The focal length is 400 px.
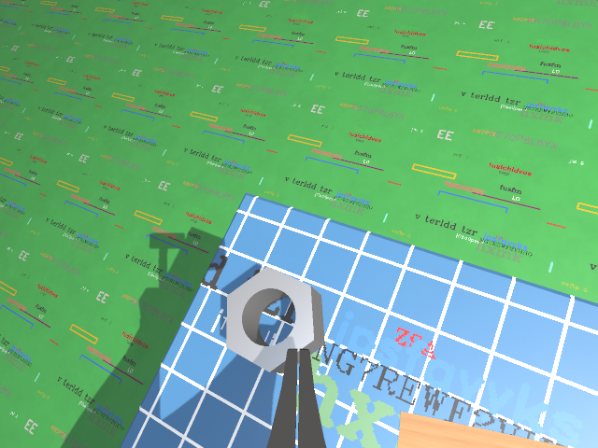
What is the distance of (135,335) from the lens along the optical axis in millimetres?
1006

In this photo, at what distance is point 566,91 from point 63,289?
1.377 m

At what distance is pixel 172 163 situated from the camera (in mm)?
1179

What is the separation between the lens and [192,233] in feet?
3.510

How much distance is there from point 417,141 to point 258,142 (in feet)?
1.393

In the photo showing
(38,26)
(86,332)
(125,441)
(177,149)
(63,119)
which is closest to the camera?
(125,441)

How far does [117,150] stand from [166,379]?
121.9 centimetres

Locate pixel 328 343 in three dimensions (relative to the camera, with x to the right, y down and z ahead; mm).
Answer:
(13, 54, 180)

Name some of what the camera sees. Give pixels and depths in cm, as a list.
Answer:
- nut (252,308): 18.3 cm

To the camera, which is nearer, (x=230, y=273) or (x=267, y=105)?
(x=230, y=273)

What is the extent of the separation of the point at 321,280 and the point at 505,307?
7.8cm

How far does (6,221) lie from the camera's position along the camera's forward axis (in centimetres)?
128.5

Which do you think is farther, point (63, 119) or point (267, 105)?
point (63, 119)

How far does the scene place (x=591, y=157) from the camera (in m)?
0.858

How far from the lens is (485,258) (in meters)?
0.844

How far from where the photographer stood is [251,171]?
109.0 centimetres

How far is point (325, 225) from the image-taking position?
20.1 centimetres

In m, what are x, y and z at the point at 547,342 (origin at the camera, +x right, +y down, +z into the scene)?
(0.097, 0.046, 0.157)
